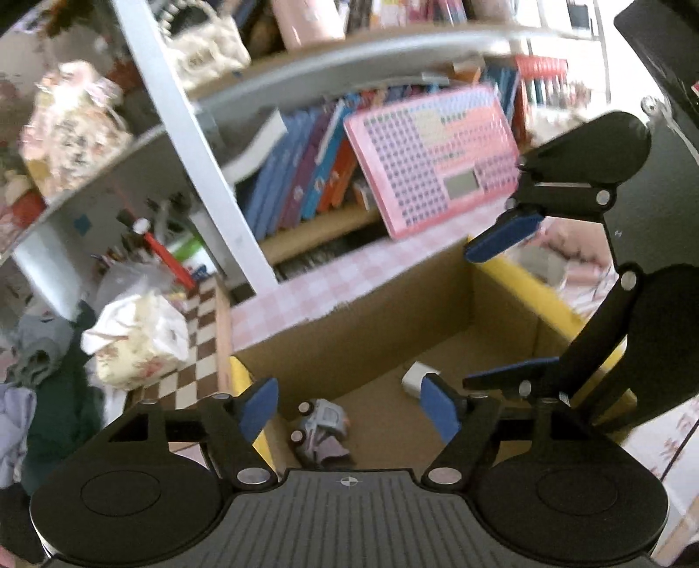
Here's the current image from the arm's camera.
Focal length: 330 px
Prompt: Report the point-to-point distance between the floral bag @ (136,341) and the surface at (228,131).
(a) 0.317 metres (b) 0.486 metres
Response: (b) 0.486 metres

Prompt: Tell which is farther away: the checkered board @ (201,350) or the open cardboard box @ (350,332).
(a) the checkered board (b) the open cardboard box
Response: (a) the checkered board

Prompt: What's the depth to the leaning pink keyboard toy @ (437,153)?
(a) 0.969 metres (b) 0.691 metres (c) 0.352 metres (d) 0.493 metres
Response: (d) 0.493 metres

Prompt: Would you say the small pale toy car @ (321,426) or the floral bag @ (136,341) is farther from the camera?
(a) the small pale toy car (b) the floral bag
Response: (b) the floral bag

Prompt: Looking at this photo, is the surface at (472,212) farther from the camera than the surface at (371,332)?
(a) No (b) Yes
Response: (b) Yes

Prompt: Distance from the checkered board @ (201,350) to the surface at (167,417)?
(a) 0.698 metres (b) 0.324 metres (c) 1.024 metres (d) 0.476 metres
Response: (b) 0.324 metres

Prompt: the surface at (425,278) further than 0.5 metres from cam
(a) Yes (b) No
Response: (b) No

